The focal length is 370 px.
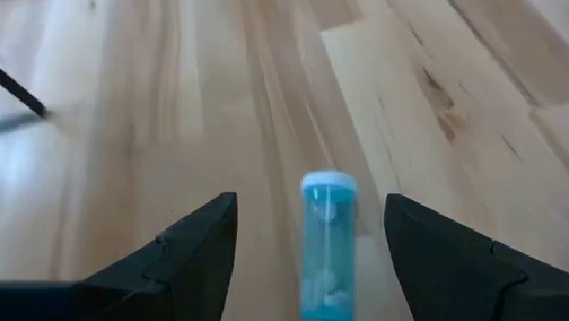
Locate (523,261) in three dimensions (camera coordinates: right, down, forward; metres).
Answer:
(0.044, 0.019, 0.068)

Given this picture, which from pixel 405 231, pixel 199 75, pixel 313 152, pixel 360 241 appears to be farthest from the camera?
pixel 199 75

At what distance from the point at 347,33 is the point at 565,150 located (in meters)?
0.14

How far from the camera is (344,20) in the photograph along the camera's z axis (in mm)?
249

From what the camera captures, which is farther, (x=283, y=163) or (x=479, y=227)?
(x=283, y=163)

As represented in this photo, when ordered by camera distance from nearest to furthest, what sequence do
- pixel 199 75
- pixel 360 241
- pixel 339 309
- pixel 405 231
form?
pixel 405 231 → pixel 339 309 → pixel 360 241 → pixel 199 75

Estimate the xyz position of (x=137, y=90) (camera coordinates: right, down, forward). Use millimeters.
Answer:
(-104, -49, 256)

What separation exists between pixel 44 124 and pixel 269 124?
16.7 centimetres

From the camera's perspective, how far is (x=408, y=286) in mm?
94

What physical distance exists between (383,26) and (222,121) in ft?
0.41

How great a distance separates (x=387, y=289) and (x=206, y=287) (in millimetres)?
114

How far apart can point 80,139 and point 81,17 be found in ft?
0.45

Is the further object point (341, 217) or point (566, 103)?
point (566, 103)

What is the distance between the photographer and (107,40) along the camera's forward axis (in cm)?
29.2

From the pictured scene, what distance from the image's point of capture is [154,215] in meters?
0.21

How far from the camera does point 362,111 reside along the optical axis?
211 mm

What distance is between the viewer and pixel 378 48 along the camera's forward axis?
0.23 metres

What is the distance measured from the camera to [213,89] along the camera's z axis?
24.2 cm

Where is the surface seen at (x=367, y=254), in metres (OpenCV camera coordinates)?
(0.039, 0.044, 0.173)

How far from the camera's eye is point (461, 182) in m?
0.18

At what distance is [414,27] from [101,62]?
0.760ft

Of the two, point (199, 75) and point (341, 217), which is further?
point (199, 75)

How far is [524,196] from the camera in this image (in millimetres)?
171
